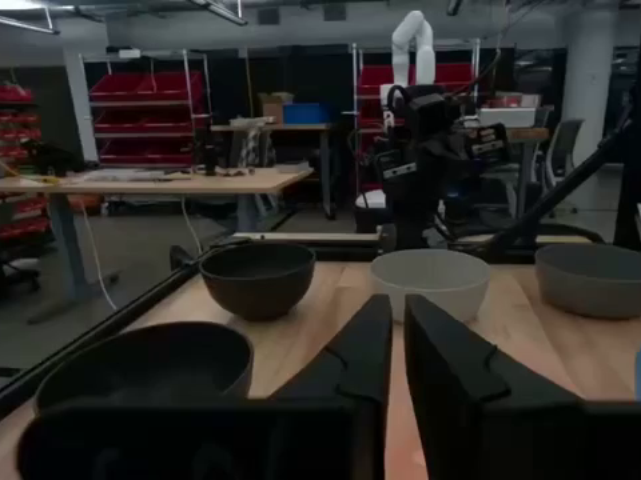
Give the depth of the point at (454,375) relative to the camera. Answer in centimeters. 6.6 cm
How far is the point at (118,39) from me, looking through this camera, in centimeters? 554.9 cm
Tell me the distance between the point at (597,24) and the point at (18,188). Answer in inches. 215.2 in
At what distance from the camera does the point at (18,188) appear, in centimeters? 251.7 cm
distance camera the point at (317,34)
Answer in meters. 5.107 m
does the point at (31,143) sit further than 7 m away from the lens no
